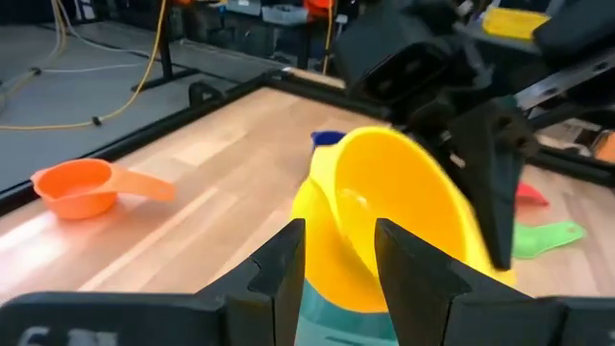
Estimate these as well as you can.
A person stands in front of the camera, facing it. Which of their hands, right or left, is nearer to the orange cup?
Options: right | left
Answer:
right
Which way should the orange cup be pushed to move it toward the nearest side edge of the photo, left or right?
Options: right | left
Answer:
left
